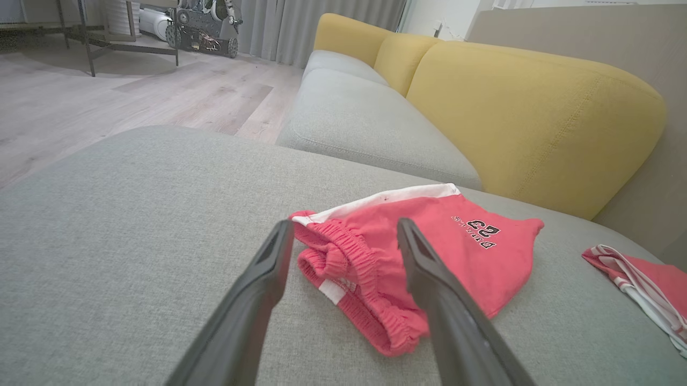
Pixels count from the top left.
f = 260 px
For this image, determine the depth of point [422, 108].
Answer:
129.6 cm
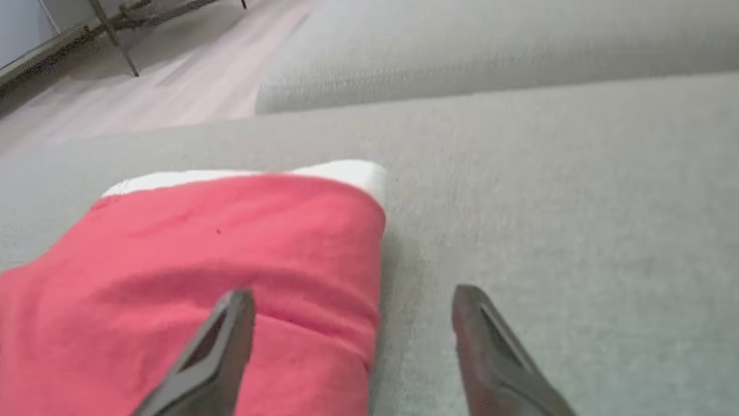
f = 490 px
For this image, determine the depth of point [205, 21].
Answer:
246.6 cm
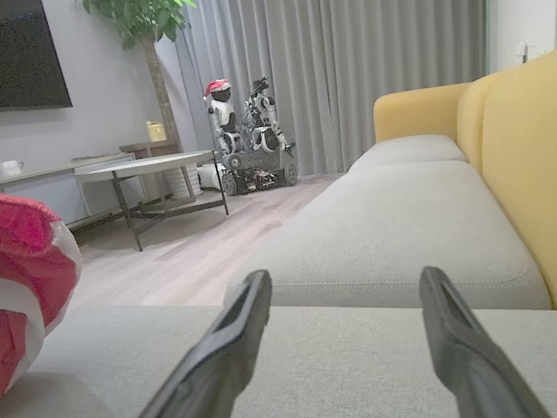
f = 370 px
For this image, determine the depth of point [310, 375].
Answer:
30.9 cm
